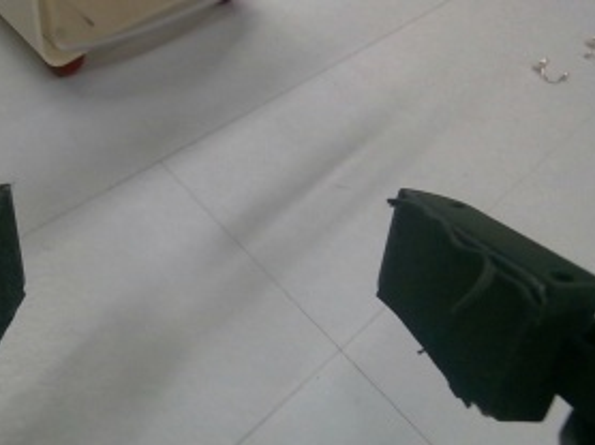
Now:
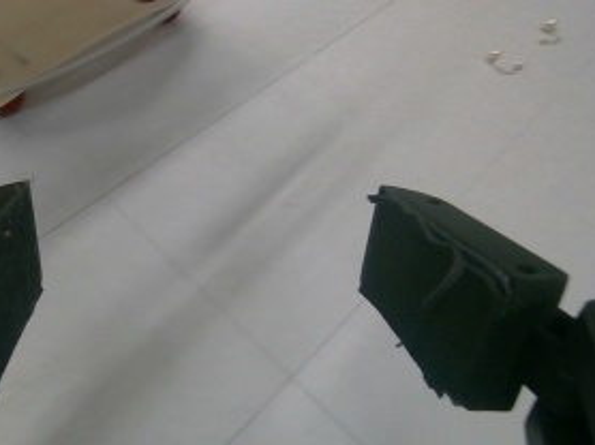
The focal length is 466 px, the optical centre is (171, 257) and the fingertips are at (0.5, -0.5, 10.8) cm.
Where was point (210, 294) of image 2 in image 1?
[261, 265]
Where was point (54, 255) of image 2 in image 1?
[110, 214]
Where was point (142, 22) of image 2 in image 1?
out of view
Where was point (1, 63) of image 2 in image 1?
[69, 19]
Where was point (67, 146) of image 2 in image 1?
[124, 111]
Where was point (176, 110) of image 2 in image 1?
[232, 86]
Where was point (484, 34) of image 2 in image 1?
[532, 43]
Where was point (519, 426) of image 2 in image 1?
[553, 436]
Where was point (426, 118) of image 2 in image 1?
[474, 117]
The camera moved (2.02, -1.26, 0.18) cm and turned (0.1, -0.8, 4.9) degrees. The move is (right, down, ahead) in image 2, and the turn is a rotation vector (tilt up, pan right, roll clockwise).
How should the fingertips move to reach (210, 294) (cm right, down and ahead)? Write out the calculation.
Same point in image 1: (261, 265)
Lens distortion: small
With the camera's turn undone = (261, 265) rotated by (-0.1, 0.8, -4.9) degrees = (268, 258)
Parallax in x = 268 − 210 = 58 px
Pixels from centre = 268 − 171 = 97 px
Depth = (focal length × move right − pixels from centre × move ahead) ÷ parallax = (466 × 2.02 − 97 × 0.18) ÷ 58 = (941.32 − 17.46) ÷ 58 = 923.86 ÷ 58 = 15.9 cm
Right of the camera = (x − centre x) × depth ÷ focal length = (210 − 171) × 15.9 ÷ 466 = 1.3 cm
Down from the camera = (y − centre y) × depth ÷ focal length = (294 − 257) × 15.9 ÷ 466 = 1.3 cm
From the fingertips = (right, down, depth) − fingertips = (1.3, 1.3, 15.9) − (0.5, -0.5, 10.8) = (0.8, 1.8, 5.1) cm
Would closing now pinch that exact spot? no
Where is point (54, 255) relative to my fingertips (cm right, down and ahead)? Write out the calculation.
Same point in image 1: (110, 214)
Lens distortion: small
With the camera's turn undone = (110, 214) rotated by (-0.1, 0.8, -4.9) degrees = (113, 220)
Parallax in x = 113 − 54 = 59 px
Pixels from centre = 113 − 171 = -58 px
Depth = (focal length × move right − pixels from centre × move ahead) ÷ parallax = (466 × 2.02 − (-58) × 0.18) ÷ 59 = (941.32 − (-10.44)) ÷ 59 = 951.76 ÷ 59 = 16.1 cm
Right of the camera = (x − centre x) × depth ÷ focal length = (54 − 171) × 16.1 ÷ 466 = -4.0 cm
Down from the camera = (y − centre y) × depth ÷ focal length = (255 − 257) × 16.1 ÷ 466 = -0.1 cm
From the fingertips = (right, down, depth) − fingertips = (-4.0, -0.1, 16.1) − (0.5, -0.5, 10.8) = (-4.5, 0.4, 5.3) cm
Would closing now pinch that exact spot? no
